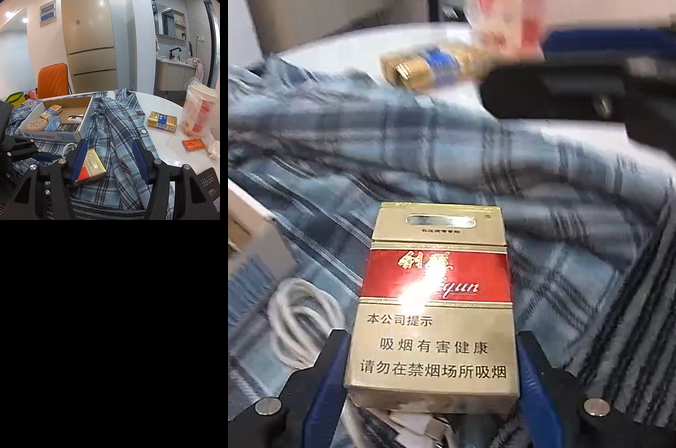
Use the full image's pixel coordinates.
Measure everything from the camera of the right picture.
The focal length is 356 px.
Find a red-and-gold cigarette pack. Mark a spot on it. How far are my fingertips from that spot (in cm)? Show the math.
Where the fingertips would meet: at (426, 339), depth: about 13.1 cm
Red-and-gold cigarette pack: at (434, 306), depth: about 12.2 cm
Ahead = object depth - fingertip depth = 12.2 - 13.1 = -0.9 cm
Right of the fingertips: about 0.3 cm
Down from the fingertips: about -1.4 cm
Distance = sqrt(ahead^2 + right^2 + down^2) = sqrt((-0.9)^2 + 0.3^2 + (-1.4)^2) = 1.7 cm
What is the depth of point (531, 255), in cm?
18.1
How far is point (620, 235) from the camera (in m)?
0.175
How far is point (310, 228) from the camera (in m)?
0.199
